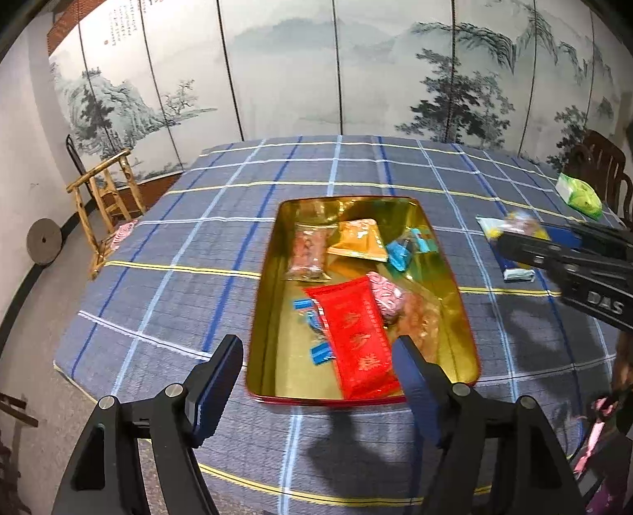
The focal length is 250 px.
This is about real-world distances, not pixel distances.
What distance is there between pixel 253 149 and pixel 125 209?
0.883m

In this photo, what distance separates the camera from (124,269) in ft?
1.077

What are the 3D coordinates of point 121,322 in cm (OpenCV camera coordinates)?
(-25.8, 8.1, 25.5)

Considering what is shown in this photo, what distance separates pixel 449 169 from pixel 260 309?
47.9 cm

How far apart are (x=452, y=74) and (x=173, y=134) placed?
1.468 metres

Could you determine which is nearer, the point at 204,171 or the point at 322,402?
the point at 322,402

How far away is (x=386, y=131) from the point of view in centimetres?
104.1

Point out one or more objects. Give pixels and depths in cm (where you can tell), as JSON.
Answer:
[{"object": "gold tin tray", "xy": [451, 281], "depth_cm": 20.7}, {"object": "red packet", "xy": [356, 339], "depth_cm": 19.8}, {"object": "wooden chair", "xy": [105, 198]}, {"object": "blue plaid tablecloth", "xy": [195, 248], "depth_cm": 34.3}, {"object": "green packet", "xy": [579, 196]}]

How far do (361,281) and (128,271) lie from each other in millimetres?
355

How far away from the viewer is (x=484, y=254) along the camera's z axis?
0.292 meters

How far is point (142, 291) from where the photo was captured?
0.291 m

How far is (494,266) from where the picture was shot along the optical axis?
0.903 ft

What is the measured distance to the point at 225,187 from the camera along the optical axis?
46.8 centimetres

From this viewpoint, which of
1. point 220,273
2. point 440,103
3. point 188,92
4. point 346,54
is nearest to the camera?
point 220,273

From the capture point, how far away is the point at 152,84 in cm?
94.3

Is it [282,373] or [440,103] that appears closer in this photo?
[282,373]

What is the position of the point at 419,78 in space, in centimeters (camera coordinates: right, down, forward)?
(43.6, -77.4, 82.3)

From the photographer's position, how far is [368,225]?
283mm
